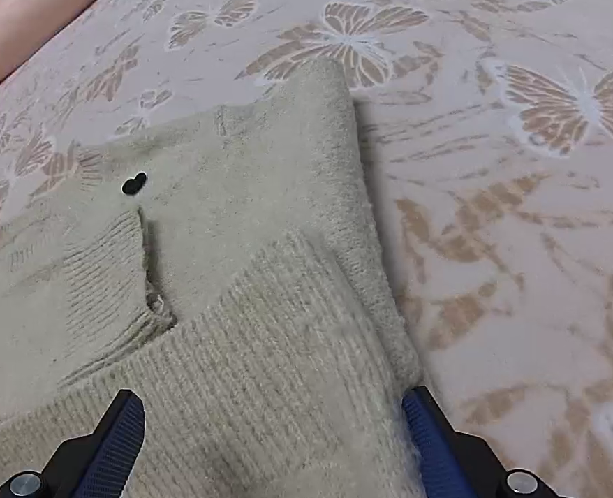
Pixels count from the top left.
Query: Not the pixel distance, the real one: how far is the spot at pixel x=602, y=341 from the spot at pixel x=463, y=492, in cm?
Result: Around 10 cm
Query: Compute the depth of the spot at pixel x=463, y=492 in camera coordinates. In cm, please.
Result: Around 7 cm
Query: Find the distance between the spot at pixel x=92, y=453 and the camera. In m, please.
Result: Around 0.08 m
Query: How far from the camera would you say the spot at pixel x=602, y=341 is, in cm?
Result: Around 13 cm
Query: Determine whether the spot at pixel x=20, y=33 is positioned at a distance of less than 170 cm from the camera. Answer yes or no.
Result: Yes
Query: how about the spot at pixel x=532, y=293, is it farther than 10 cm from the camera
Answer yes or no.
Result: Yes
